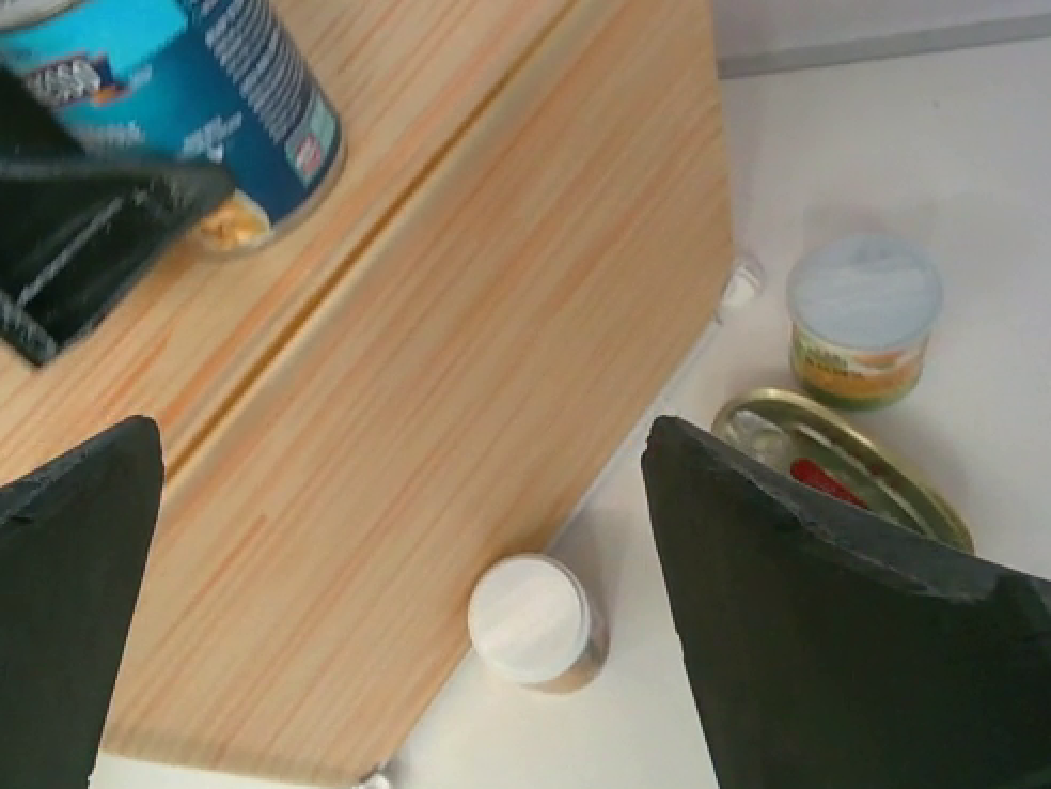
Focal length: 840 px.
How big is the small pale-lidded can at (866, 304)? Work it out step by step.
True size ≈ 10.1 cm
Edges: (866, 236), (866, 407)
Apparent size = 407 − 236 = 171 px
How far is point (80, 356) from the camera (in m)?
0.318
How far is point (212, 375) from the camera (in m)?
0.284
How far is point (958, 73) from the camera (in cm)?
59.0
